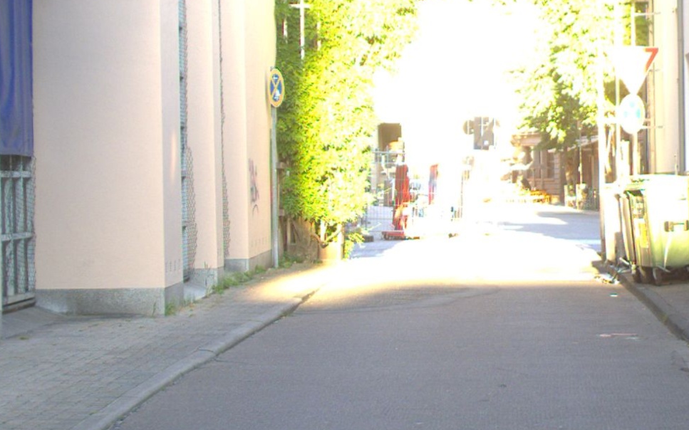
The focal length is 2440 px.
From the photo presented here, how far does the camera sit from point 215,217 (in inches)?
1188

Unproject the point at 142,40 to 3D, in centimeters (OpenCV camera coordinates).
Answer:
(-205, -177, 2497)

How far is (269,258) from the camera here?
34.7 metres

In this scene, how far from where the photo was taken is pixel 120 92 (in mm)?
25001

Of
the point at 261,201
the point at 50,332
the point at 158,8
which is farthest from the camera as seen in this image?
the point at 261,201

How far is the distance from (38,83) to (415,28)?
18013mm

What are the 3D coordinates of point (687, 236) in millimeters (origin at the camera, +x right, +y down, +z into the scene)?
(4193, 264, 29639)

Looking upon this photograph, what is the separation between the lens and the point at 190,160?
25.5 m

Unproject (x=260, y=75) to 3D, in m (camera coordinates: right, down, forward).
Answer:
(-1.19, -1.96, 34.57)

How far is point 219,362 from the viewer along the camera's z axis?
19173mm

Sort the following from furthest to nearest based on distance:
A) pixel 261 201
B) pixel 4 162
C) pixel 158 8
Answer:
1. pixel 261 201
2. pixel 158 8
3. pixel 4 162

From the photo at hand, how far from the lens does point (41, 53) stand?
79.3ft

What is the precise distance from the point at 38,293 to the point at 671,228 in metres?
8.95

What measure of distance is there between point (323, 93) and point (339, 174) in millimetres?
1399

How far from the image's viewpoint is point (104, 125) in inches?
985

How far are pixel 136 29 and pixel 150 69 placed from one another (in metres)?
0.43

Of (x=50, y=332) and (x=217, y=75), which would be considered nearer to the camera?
(x=50, y=332)

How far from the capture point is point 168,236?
82.1 ft

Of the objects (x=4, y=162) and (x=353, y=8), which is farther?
(x=353, y=8)

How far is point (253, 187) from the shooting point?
113ft

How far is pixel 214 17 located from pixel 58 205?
18.8 feet

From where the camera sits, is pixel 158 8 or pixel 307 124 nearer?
pixel 158 8

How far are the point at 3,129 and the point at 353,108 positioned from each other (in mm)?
19868
